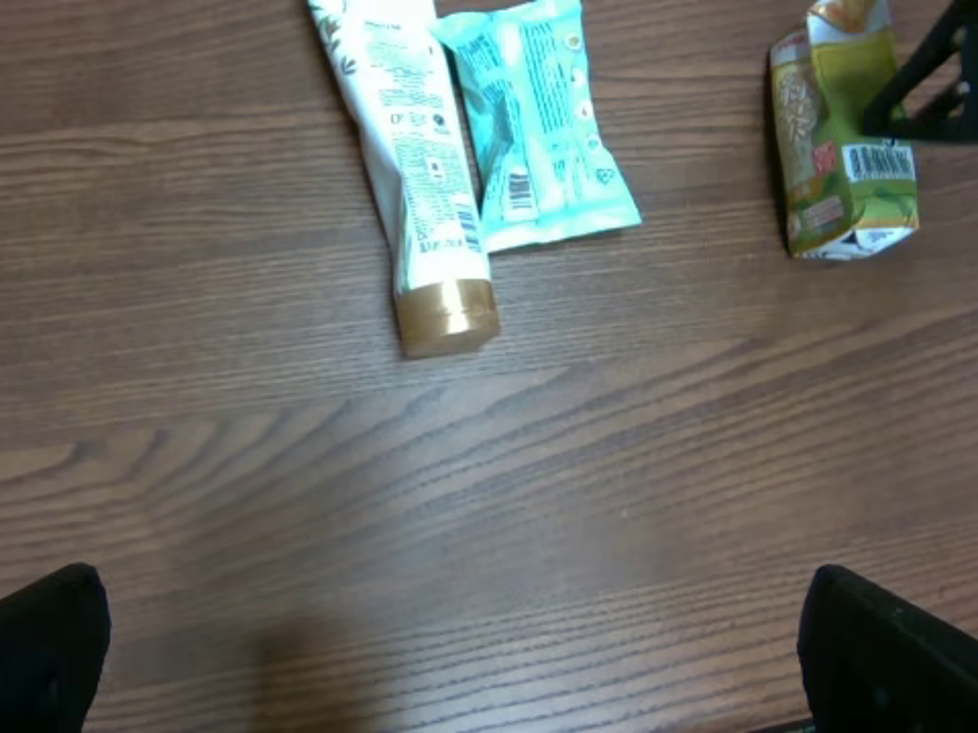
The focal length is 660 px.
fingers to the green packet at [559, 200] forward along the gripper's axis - 274 mm
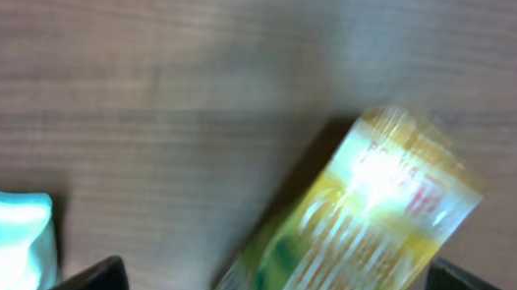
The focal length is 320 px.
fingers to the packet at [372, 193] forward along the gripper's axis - 23 mm
